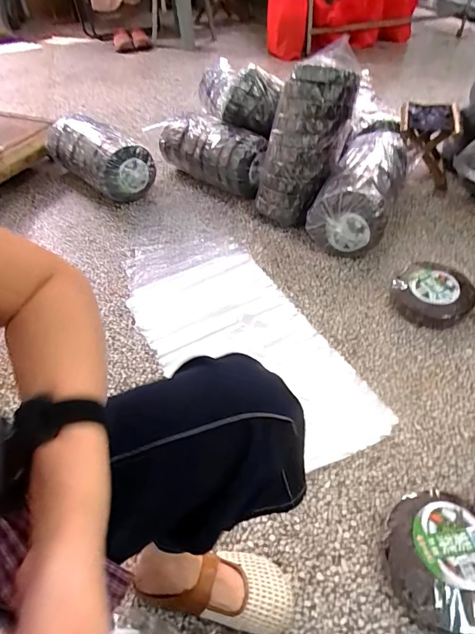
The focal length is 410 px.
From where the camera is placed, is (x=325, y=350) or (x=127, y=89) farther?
(x=127, y=89)

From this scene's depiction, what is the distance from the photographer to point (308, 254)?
1.244m

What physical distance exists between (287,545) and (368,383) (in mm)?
385

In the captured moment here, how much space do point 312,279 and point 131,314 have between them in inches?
20.12

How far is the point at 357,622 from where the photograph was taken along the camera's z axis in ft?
2.045

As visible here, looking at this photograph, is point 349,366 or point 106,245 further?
point 106,245

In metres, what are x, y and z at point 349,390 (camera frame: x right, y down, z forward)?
(0.247, 0.161, 0.896)

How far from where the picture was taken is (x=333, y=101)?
1.180 meters

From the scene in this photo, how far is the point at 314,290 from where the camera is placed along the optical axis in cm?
112.9

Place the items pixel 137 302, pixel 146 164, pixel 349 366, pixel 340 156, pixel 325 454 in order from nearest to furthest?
pixel 325 454, pixel 349 366, pixel 137 302, pixel 340 156, pixel 146 164

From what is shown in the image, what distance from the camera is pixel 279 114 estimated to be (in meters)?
1.234

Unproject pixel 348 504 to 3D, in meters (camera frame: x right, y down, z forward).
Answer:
(0.201, 0.338, 0.738)

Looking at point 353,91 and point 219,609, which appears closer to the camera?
point 219,609

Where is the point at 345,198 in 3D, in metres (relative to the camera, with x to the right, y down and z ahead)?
(0.294, -0.320, 1.106)

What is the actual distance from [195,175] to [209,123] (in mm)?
197

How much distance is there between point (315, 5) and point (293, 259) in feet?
6.430

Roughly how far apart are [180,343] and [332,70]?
827 millimetres

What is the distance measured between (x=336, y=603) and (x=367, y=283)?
2.577 ft

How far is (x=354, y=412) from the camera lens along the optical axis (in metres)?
0.857

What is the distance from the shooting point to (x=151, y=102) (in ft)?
7.032

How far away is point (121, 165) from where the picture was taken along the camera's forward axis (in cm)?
136.6

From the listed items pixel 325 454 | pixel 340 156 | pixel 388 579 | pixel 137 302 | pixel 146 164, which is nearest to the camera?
pixel 388 579

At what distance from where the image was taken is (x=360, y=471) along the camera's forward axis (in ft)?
2.541
